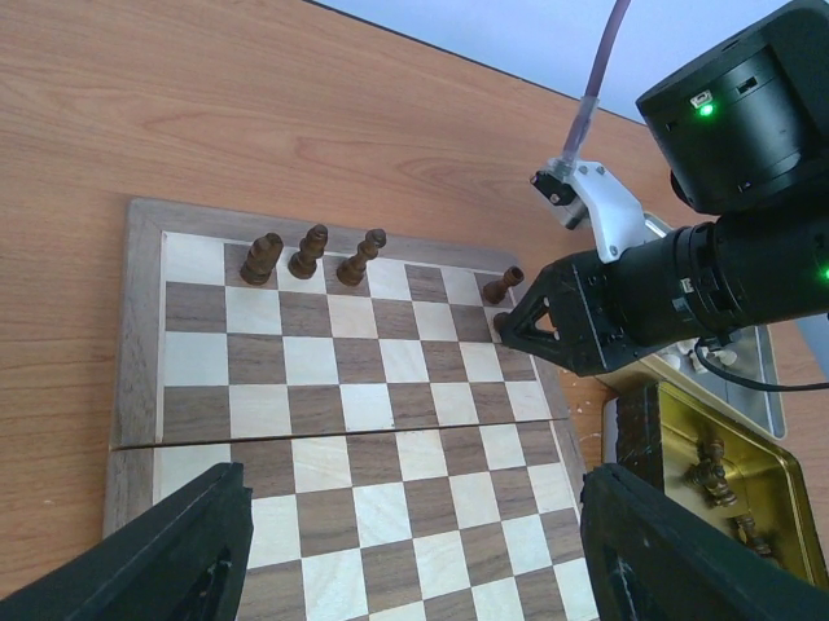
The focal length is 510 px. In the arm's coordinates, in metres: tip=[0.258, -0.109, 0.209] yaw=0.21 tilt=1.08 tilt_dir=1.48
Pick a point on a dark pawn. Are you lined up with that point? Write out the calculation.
Dark pawn: at (312, 246)
Where the gripper would land if it went straight down: (232, 575)
Gap right in the picture ≈ 0.008 m
Gap up in the picture ≈ 0.167 m
Picture right, in the arm's axes = (cos(yaw), sin(yaw)) = (cos(0.21), sin(0.21)) = (0.978, 0.208)
Picture up, in the arm's axes = (-sin(yaw), cos(yaw)) = (-0.208, 0.978)
Move = gap right * picture right + gap up * picture up = 0.008 * (0.978, 0.208) + 0.167 * (-0.208, 0.978) = (-0.027, 0.165) m
New position = tip + move = (0.258, -0.109) + (-0.027, 0.165) = (0.231, 0.056) m
Length of the move = sqrt((-0.027)^2 + 0.165^2) = 0.167 m
Lined up (within 0.02 m)? 0.167 >= 0.02, so no
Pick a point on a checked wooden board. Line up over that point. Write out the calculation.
Checked wooden board: at (395, 440)
Where the gripper would land if it went straight down: (232, 575)
Gap right in the picture ≈ 0.079 m
Gap up in the picture ≈ 0.073 m
Picture right, in the arm's axes = (cos(yaw), sin(yaw)) = (cos(0.21), sin(0.21)) = (0.978, 0.208)
Picture up, in the arm's axes = (-sin(yaw), cos(yaw)) = (-0.208, 0.978)
Move = gap right * picture right + gap up * picture up = 0.079 * (0.978, 0.208) + 0.073 * (-0.208, 0.978) = (0.062, 0.088) m
New position = tip + move = (0.258, -0.109) + (0.062, 0.088) = (0.320, -0.021) m
Length of the move = sqrt(0.062^2 + 0.088^2) = 0.108 m
Lined up already (within 0.02 m)? 0.108 >= 0.02, so no
